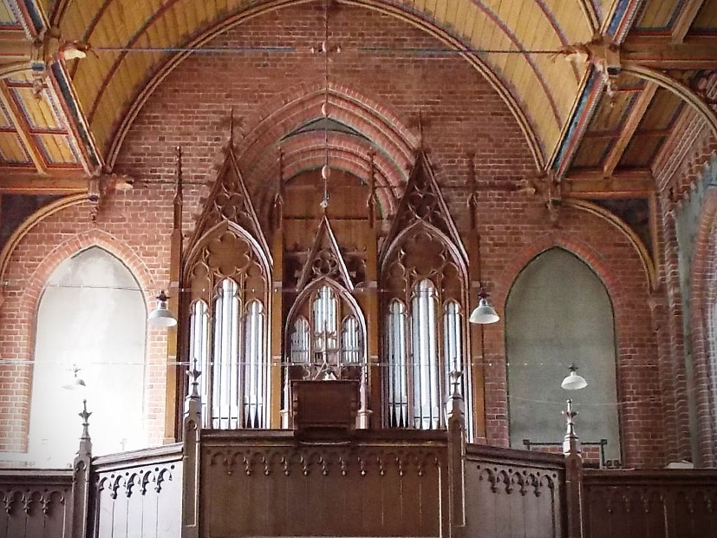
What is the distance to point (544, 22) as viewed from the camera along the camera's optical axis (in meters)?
17.6

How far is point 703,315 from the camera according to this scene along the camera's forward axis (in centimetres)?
1760

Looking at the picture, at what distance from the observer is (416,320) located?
60.3 feet

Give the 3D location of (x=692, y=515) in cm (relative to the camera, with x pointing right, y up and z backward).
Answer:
(313, -231, -1251)

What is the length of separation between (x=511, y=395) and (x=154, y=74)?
6.94 meters

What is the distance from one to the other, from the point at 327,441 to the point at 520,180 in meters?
8.23

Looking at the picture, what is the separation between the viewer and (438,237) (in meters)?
18.7

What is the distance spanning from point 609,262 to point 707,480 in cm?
662

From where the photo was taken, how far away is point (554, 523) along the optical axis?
487 inches

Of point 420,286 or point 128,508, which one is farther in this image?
point 420,286

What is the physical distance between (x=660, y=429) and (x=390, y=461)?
7195 millimetres

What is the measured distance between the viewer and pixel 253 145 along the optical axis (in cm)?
1927

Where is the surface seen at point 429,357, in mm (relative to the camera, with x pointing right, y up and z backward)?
(976, -1209, -18210)

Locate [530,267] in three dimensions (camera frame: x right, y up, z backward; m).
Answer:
(2.45, 0.02, -18.93)

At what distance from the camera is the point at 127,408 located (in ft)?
58.7

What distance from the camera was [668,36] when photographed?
15.4 m

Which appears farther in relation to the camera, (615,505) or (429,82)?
(429,82)

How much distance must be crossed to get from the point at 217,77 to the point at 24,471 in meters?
8.68

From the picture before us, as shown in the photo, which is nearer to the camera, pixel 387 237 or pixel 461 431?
pixel 461 431

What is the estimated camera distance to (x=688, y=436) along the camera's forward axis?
17.7m

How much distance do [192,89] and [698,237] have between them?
296 inches
